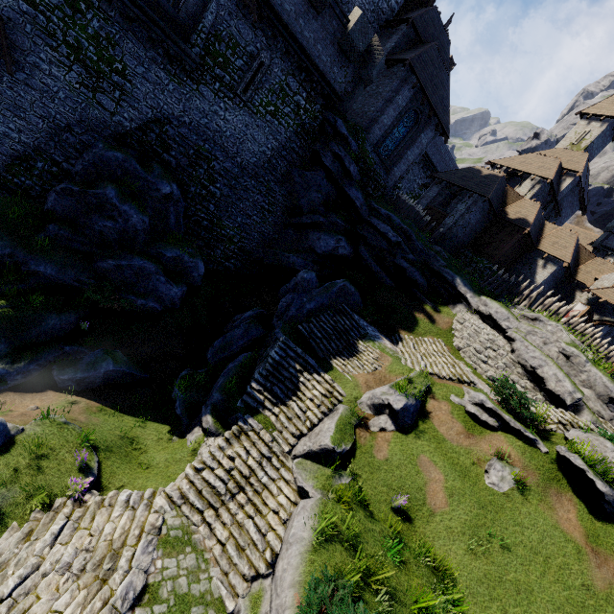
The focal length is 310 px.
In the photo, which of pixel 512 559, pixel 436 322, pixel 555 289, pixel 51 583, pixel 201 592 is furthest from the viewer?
pixel 555 289

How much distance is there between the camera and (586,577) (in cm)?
948

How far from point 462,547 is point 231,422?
8.86m

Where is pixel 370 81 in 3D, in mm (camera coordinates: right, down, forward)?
(4098, -14512, 19719)

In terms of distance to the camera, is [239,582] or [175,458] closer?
[239,582]

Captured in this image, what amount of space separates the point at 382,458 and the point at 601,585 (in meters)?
7.06

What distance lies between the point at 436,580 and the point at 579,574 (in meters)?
4.69

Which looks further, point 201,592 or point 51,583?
point 201,592

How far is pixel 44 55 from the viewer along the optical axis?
13695 millimetres

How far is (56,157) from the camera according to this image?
15422 millimetres

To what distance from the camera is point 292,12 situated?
52.6 ft

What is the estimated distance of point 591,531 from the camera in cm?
1055

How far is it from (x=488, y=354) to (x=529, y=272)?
1291 centimetres

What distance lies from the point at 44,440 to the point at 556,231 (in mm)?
37982

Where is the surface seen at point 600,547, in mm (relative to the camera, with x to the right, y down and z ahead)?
(9733, 7981, 10195)

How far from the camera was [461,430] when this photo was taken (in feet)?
43.7

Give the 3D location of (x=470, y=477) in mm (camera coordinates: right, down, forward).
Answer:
(6215, 6470, 11664)

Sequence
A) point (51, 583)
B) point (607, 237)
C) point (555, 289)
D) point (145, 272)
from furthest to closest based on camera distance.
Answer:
point (607, 237) → point (555, 289) → point (145, 272) → point (51, 583)

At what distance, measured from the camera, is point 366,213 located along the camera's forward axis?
22.4 m

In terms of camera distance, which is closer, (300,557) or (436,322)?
(300,557)

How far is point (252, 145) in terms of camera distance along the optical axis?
19312 mm

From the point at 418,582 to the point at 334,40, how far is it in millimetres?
24484

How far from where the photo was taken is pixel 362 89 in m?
19.7
